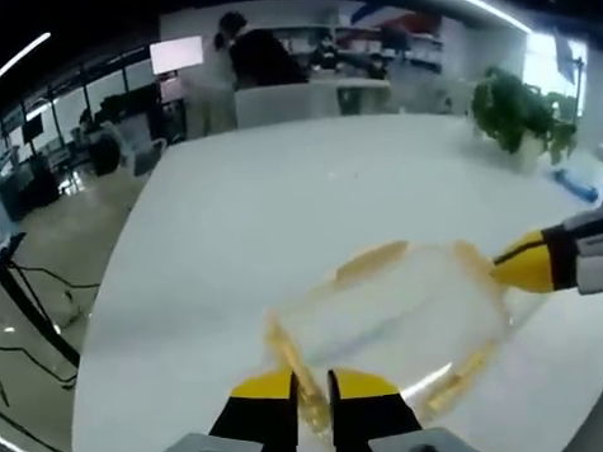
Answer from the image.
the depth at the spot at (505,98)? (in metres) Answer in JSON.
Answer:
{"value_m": 0.529}
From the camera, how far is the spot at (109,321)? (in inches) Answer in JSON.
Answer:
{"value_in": 11.2}
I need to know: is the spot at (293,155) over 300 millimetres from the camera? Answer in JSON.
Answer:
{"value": true}
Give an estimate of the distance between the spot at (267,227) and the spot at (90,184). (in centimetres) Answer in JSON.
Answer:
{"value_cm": 375.8}
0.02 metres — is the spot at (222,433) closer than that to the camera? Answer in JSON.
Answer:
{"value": false}
